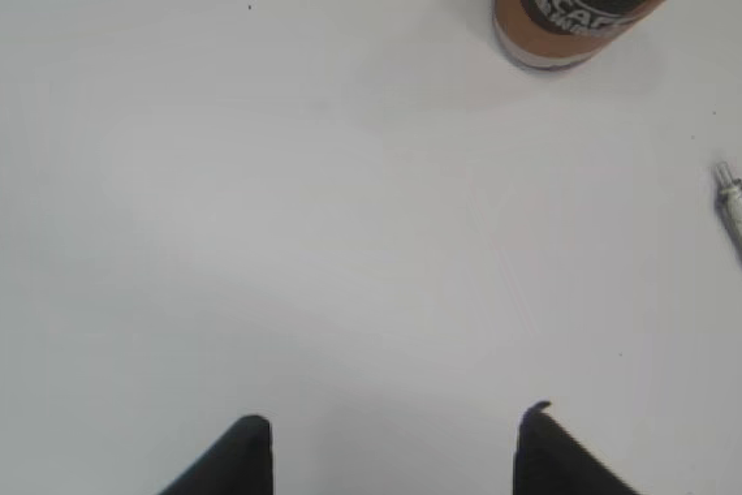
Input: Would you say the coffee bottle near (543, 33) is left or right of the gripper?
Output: right
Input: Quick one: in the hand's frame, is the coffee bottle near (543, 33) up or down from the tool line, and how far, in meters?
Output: 0.08 meters up
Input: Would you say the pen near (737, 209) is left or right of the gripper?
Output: right
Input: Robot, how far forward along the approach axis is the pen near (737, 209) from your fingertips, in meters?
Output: 0.21 meters
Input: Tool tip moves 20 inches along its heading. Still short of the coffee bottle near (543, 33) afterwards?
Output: no
